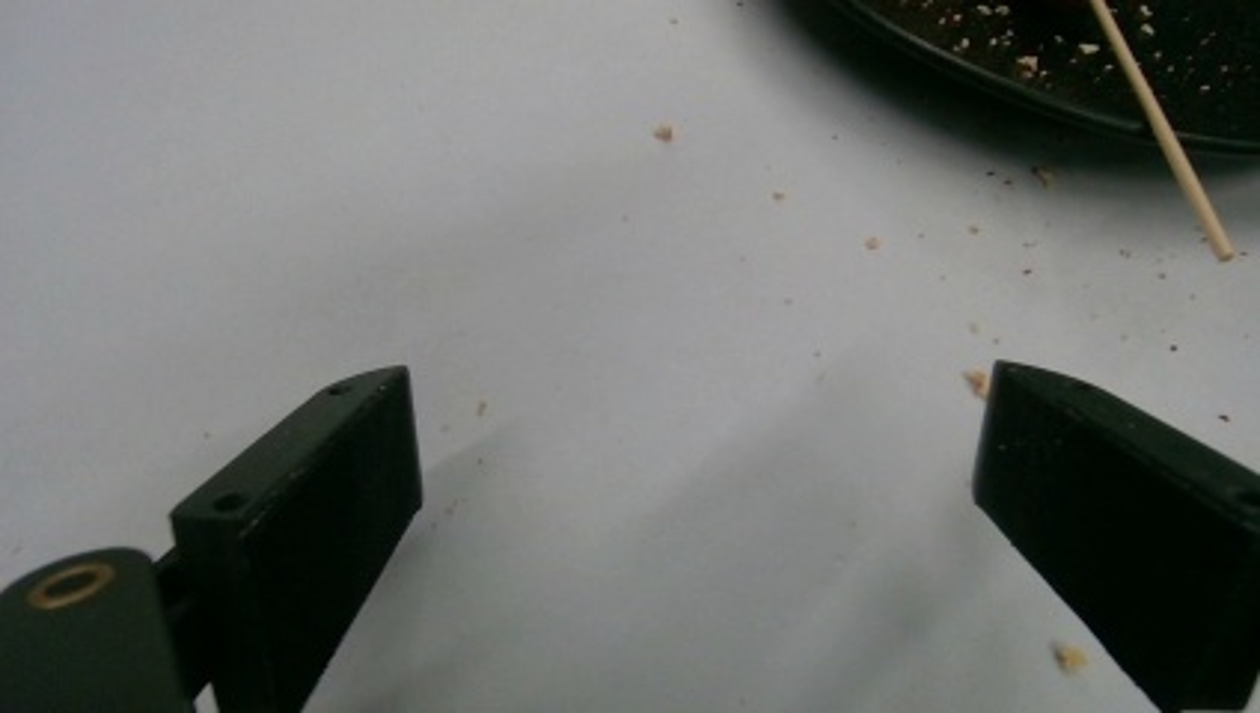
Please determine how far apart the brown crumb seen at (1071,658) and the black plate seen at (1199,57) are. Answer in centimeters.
17.4
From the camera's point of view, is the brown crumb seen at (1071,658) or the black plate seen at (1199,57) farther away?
black plate
